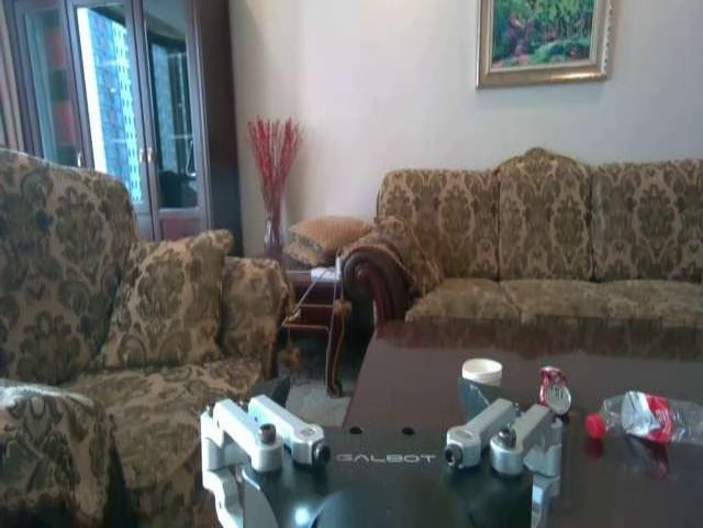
Operator: i need the depth for the point at x=602, y=52
A rough figure will do. Say it as you would aloud.
Robot: Two hundred twenty-two centimetres
Operator: In this picture, how far from the camera is the point at x=564, y=130? A rough figure will do. Say it as you would aloud.
Robot: Two hundred thirty-two centimetres
Operator: What's the camera depth reading for the point at x=444, y=197? A rough figure will do. Say it as you would aloud.
Robot: Two hundred twenty-one centimetres
